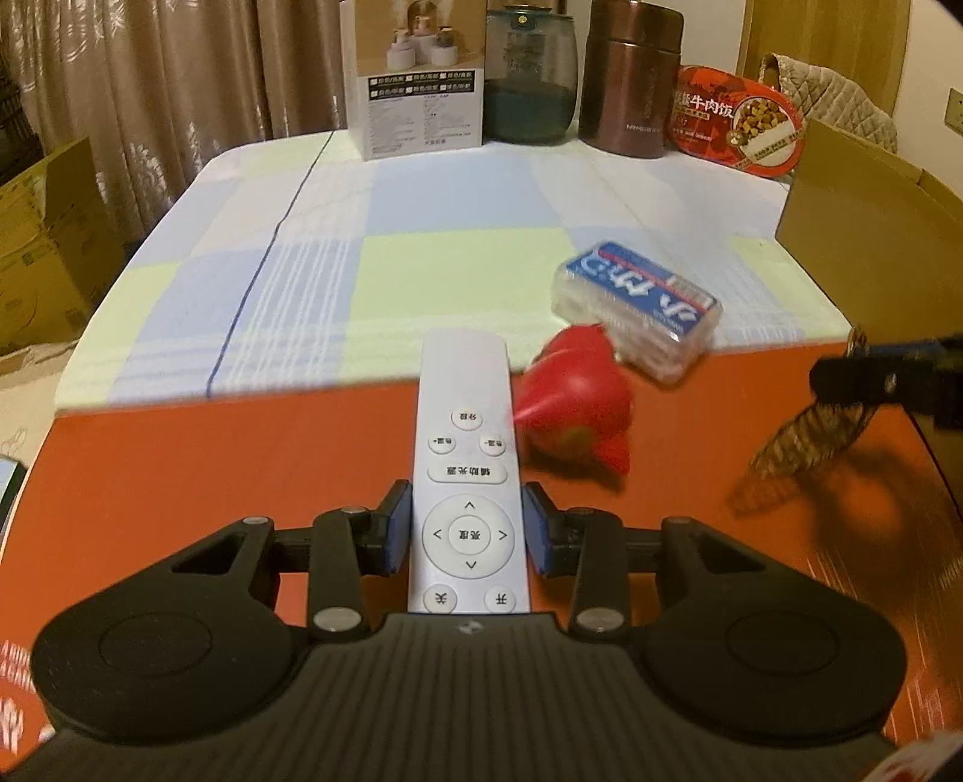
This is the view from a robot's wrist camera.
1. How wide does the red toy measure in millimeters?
44
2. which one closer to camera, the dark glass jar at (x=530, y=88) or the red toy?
red toy
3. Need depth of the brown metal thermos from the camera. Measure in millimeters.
367
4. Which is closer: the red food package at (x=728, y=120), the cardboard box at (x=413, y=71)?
cardboard box
